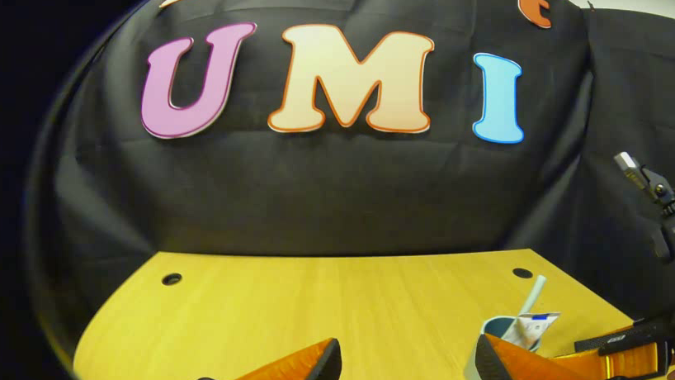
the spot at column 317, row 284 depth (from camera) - 526mm
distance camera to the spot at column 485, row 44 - 546mm
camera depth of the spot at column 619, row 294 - 394mm
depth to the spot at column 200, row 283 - 516mm
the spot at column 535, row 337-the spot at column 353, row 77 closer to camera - the spot at column 535, row 337
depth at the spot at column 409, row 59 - 548mm
